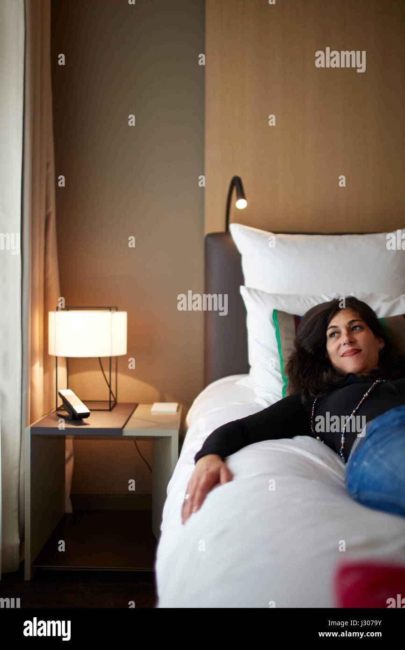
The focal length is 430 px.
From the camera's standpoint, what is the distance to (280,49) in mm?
2119

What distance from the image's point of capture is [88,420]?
175cm

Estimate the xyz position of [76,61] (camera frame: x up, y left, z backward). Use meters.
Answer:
(1.36, 0.65, -2.19)

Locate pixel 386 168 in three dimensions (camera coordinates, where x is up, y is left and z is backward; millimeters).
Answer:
(802, -940, -2176)

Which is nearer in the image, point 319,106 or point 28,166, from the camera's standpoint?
point 28,166

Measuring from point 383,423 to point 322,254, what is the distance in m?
1.13

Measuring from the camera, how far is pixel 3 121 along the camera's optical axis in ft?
5.36

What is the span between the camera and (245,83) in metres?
2.13

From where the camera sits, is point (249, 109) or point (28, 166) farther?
point (249, 109)

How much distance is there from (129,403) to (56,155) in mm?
1338

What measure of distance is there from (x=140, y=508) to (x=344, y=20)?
268cm

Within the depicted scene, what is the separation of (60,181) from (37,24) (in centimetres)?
67

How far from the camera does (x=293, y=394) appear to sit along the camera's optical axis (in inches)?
50.1

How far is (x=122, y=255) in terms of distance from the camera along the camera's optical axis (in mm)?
2230

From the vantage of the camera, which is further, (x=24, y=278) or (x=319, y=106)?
(x=319, y=106)

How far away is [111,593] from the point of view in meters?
1.54

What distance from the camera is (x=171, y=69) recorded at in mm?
2201

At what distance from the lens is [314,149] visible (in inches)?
85.0

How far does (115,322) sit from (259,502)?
1244 millimetres

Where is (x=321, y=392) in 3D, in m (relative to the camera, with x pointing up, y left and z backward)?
(-0.20, -0.35, -1.27)

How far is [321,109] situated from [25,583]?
8.13 ft
